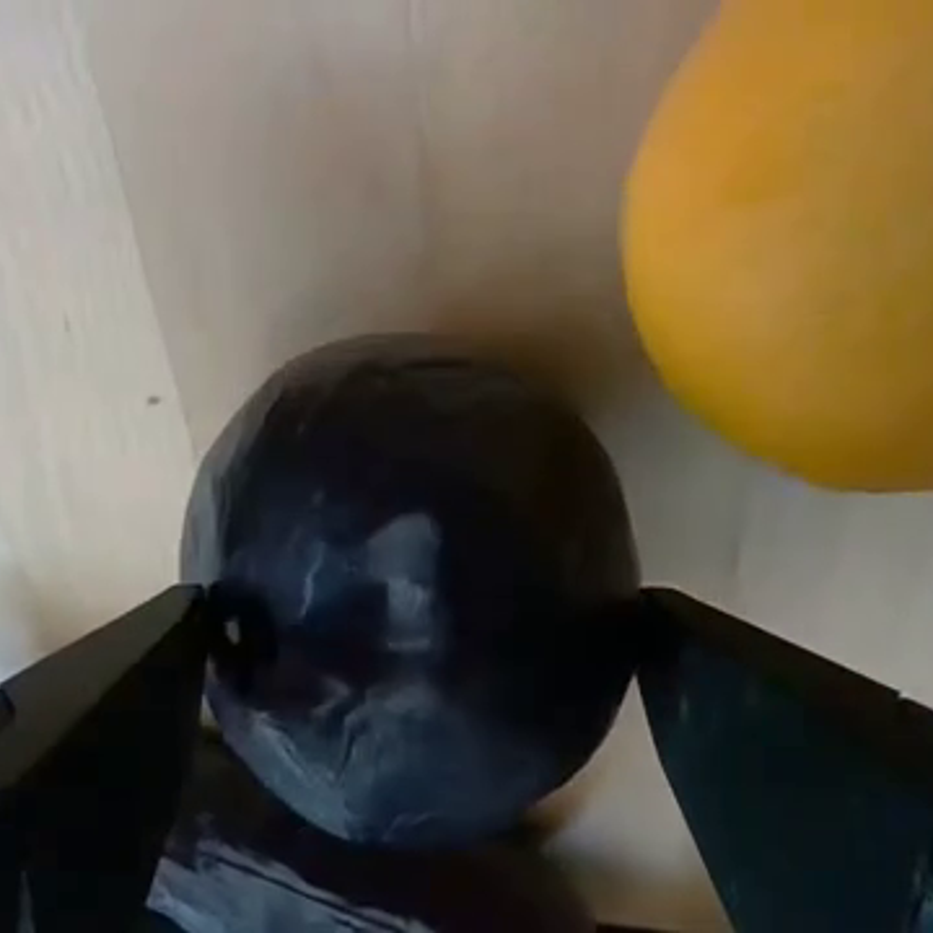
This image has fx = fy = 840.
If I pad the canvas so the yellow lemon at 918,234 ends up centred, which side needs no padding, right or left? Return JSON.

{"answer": "left"}

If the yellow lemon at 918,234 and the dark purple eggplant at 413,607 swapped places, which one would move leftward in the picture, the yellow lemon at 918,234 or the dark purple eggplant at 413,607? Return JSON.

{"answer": "the yellow lemon"}

